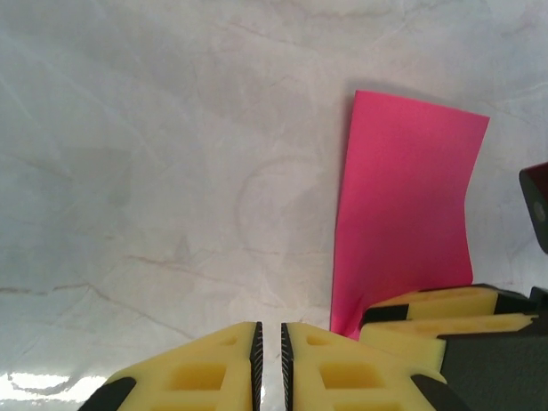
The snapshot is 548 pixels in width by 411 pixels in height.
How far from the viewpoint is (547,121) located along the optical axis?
25.0 cm

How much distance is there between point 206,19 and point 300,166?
7.0cm

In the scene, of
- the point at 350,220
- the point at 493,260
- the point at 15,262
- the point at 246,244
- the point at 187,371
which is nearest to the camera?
the point at 187,371

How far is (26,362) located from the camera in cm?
11.2

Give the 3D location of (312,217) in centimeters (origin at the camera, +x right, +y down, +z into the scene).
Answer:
(1.8, 0.6, 16.1)

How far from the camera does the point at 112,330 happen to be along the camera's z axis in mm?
124

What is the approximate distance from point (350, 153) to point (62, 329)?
136 millimetres

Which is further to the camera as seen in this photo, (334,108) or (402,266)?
(402,266)

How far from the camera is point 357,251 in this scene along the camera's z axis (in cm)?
17.5

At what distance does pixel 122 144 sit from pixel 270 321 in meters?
0.095

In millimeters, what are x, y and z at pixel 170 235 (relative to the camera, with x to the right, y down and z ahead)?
(-39, 11, 131)

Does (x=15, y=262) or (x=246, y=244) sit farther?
(x=246, y=244)

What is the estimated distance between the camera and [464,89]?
0.206 meters

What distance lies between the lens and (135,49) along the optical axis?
0.121 metres

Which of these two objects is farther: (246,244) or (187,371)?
(246,244)

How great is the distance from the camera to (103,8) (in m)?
0.116

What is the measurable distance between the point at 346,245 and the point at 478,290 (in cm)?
7.0

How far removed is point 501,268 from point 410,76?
14.7 cm

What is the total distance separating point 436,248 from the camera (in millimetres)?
203

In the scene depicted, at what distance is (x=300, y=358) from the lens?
0.224ft

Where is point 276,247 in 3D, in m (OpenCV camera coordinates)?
(0.001, 0.019, 0.153)

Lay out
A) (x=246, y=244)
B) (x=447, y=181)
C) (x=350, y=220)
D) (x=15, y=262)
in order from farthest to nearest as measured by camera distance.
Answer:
(x=447, y=181)
(x=350, y=220)
(x=246, y=244)
(x=15, y=262)

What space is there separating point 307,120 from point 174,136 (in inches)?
2.34
